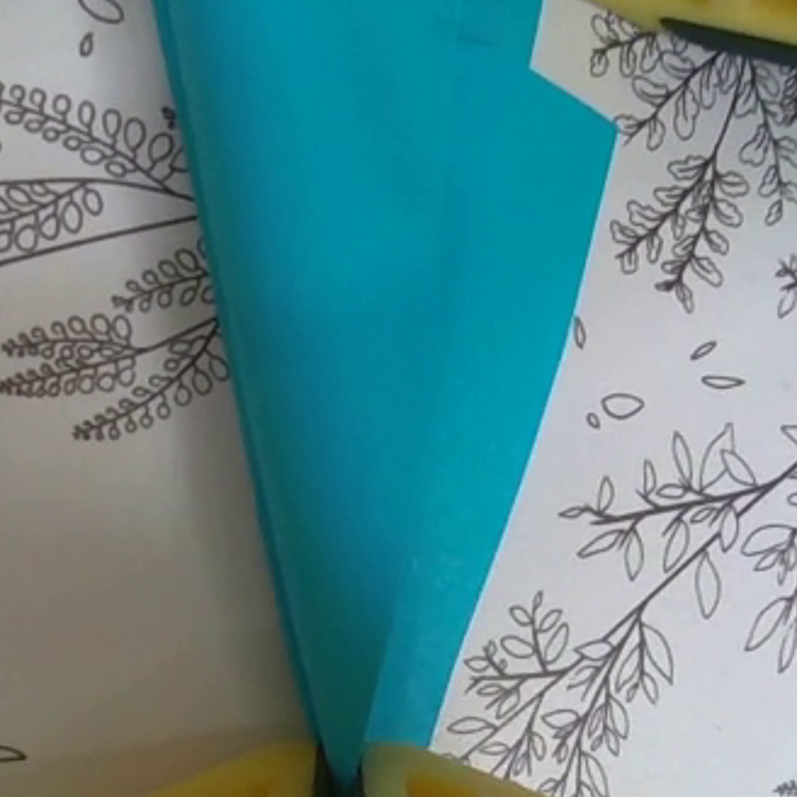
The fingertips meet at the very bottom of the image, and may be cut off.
**Tell me the sideways distance I'd have to cover to line up with the creased bright cyan-blue paper sheet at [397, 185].**
0.6 cm right

**Still short of the creased bright cyan-blue paper sheet after the jaws advance 1.2 cm straight ahead?
1) No
2) Yes**
2

**Is moving up or moving down in the wrist cam view what aims the gripper at the creased bright cyan-blue paper sheet?
1) up
2) down**
1

